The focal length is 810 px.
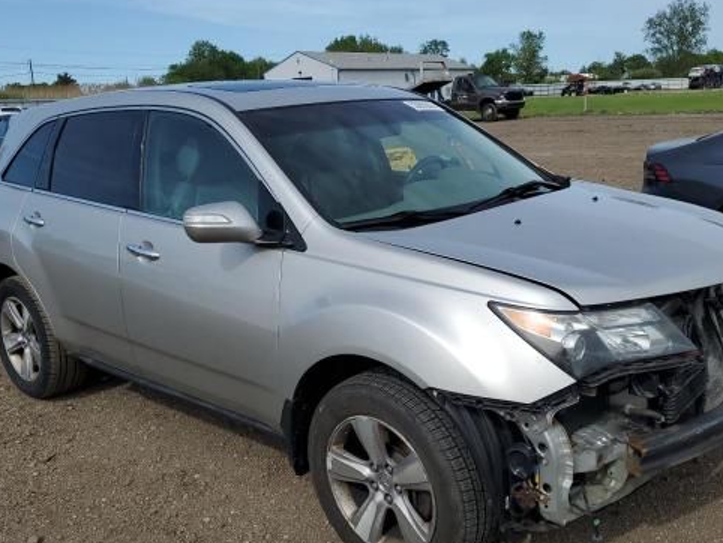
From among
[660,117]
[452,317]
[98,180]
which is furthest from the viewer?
[660,117]

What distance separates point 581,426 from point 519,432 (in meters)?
0.21

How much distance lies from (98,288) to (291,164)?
1.37 meters

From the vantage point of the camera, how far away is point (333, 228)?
3.22 meters

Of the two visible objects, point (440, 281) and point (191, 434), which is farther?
point (191, 434)

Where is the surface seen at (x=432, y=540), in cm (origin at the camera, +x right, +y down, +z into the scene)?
(25, 95, 285)

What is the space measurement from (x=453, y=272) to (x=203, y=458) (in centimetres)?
206

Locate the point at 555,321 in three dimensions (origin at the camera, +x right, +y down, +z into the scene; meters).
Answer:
(0.63, 0.16, 2.62)

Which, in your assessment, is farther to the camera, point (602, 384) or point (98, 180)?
point (98, 180)

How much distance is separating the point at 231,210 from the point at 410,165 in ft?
3.28

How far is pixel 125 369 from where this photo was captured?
4.30 m

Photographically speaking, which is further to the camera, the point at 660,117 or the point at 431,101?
the point at 660,117

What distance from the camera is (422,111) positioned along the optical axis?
4355mm

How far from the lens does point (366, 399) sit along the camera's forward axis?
2931mm

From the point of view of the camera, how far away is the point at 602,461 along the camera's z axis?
103 inches

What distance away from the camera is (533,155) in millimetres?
18011

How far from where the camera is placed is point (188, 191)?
3.82 metres

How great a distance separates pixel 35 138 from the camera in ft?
16.3

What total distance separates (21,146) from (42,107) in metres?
0.28

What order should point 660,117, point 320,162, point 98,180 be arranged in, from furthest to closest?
1. point 660,117
2. point 98,180
3. point 320,162

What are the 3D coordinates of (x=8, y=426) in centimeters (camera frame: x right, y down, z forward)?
(-206, 90, 480)

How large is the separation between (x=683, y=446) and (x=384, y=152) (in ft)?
6.17

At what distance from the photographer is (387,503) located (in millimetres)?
3033
